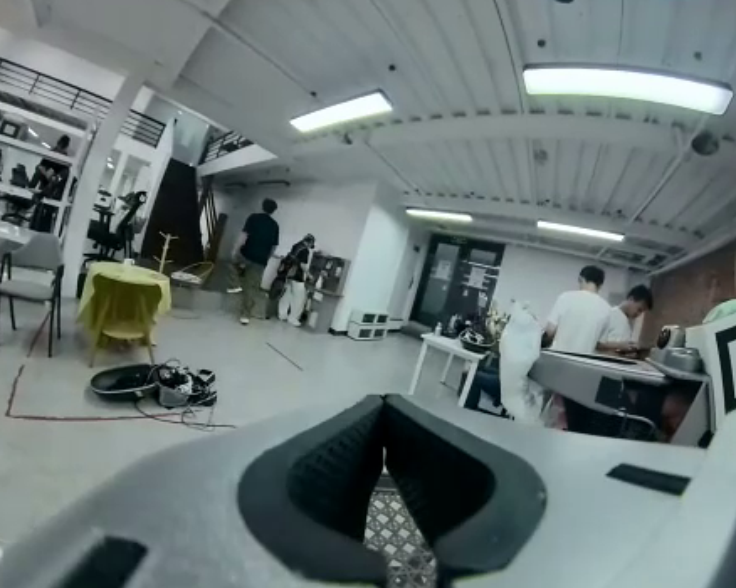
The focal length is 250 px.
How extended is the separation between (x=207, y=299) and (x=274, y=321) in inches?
42.26

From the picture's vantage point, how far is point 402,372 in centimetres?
333.8

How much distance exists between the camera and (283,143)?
3.47m

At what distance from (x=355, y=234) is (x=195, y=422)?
350.8 cm

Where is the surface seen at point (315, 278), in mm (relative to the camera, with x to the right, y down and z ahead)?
(-911, -268, 4307)

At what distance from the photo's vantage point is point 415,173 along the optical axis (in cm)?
359.6

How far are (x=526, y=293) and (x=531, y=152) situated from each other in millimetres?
2953

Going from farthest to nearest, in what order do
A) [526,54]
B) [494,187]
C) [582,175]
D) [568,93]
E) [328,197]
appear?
[328,197]
[494,187]
[582,175]
[526,54]
[568,93]

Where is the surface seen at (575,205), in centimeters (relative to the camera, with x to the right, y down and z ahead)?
(295.9, -121.3, 283.8)

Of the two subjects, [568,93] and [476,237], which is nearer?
[568,93]

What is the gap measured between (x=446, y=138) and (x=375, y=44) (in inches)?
44.88

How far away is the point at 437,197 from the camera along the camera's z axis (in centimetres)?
417.2

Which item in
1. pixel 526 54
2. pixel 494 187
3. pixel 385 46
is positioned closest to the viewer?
pixel 526 54

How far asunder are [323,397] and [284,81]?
317.3 cm

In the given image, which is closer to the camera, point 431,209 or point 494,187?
point 494,187

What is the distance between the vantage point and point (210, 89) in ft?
7.71

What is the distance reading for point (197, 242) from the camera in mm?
5279

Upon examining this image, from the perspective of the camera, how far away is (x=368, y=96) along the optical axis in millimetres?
1588

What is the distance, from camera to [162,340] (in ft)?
6.91

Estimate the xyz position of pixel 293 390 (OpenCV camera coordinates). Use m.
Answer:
(-0.660, 0.859, 2.156)

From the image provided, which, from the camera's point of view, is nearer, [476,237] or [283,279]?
[283,279]

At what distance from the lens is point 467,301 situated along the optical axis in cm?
470.8

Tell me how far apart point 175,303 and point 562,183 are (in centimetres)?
523.3
